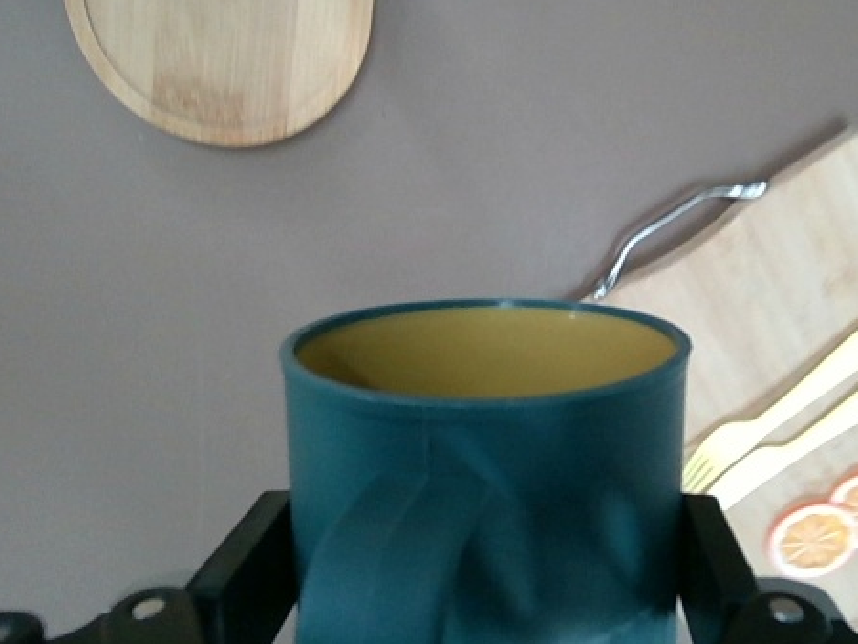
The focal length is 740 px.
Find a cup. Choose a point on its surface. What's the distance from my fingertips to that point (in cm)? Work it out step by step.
Where the fingertips would meet: at (488, 546), depth ≈ 16.4 cm
Cup: at (488, 444), depth ≈ 10.7 cm
Forward = object depth - fingertip depth = 10.7 - 16.4 = -5.7 cm
Right of the fingertips ≈ 0.4 cm
Down from the fingertips ≈ -3.7 cm
Distance = √(forward² + right² + down²) = √((-5.7)² + 0.4² + (-3.7)²) = 6.8 cm
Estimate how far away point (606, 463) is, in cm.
11.5
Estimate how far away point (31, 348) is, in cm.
37.7
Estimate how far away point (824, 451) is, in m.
0.460
